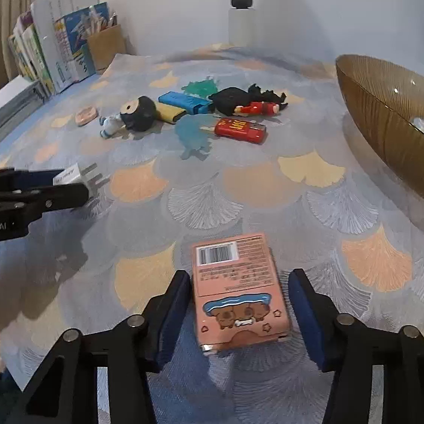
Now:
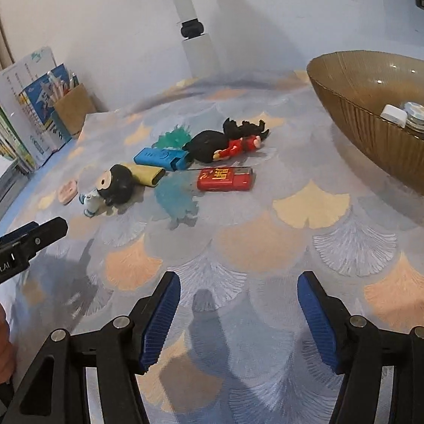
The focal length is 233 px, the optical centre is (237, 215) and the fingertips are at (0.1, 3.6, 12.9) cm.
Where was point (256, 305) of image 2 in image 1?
[245, 232]
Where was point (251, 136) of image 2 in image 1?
[271, 102]
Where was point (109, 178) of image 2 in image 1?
[136, 105]
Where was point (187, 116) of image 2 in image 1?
[216, 74]
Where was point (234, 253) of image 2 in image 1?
[235, 188]
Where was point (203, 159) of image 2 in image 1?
[224, 111]
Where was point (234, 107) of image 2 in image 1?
[261, 77]
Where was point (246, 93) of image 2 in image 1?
[274, 69]
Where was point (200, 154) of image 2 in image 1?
[222, 106]
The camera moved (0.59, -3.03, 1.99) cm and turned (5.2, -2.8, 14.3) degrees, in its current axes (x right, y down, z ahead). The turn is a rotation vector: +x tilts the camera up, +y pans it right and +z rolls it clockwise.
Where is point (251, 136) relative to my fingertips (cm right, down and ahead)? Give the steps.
Same point in image 1: (271, 102)
Lens distortion: too large to triangulate
Depth by eye ≈ 21.4 cm
Right of the camera ≈ 1.4 cm
Down from the camera ≈ -7.6 cm
From the fingertips = (right, down, depth) - fingertips = (1.4, -7.6, 21.4) - (0.1, 3.6, 12.9) = (1.3, -11.2, 8.5) cm
Would closing now pinch that exact spot? no
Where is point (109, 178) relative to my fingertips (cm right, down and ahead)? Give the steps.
Same point in image 1: (136, 105)
Lens distortion: too large to triangulate
Depth by eye ≈ 19.4 cm
Right of the camera ≈ -12.0 cm
Down from the camera ≈ -3.5 cm
From the fingertips = (right, down, depth) - fingertips = (-12.0, -3.5, 19.4) - (0.1, 3.6, 12.9) = (-12.1, -7.1, 6.5) cm
Would closing now pinch that exact spot? no
